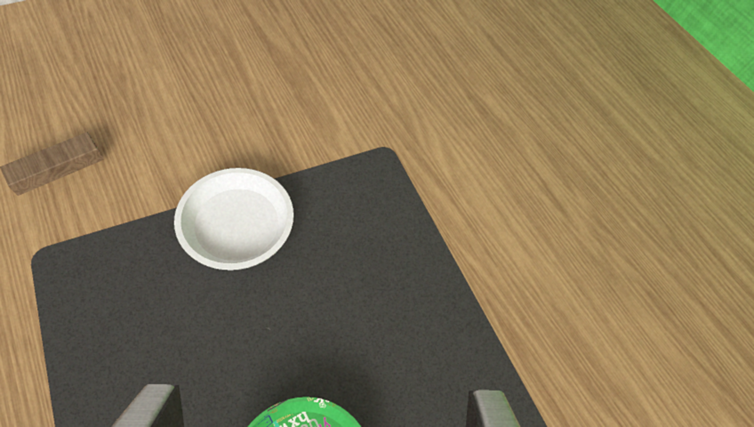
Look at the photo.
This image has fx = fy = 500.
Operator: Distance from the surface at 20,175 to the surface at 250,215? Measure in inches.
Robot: 7 inches
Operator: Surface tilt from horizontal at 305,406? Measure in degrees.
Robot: 78°
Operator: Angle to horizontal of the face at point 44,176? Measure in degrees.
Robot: 89°
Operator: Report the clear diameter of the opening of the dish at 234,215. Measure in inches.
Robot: 3 inches
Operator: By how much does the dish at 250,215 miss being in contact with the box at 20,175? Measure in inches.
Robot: 3 inches
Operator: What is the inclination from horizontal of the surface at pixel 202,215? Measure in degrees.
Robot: 1°
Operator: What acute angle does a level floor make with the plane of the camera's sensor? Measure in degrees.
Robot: 30°
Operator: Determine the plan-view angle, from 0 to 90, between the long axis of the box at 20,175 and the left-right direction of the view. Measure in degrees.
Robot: 36°
